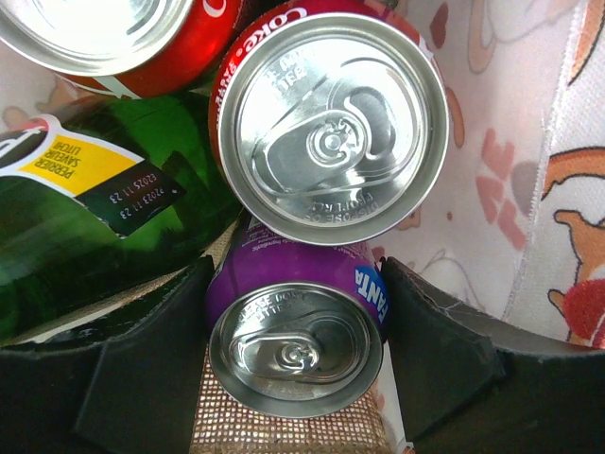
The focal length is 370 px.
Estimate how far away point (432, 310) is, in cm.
9.2
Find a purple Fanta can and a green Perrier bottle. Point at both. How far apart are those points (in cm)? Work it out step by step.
Purple Fanta can: pixel (297, 311), depth: about 10.9 cm
Green Perrier bottle: pixel (116, 196), depth: about 9.3 cm
Difference across the image: about 5.6 cm
Depth difference = 10.9 - 9.3 = 1.6 cm
Distance = sqrt(difference across the image^2 + depth difference^2) = sqrt(5.6^2 + 1.6^2) = 5.8 cm
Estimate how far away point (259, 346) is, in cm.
11.2
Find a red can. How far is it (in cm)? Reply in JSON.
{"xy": [116, 47], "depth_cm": 8.4}
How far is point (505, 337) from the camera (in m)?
0.075
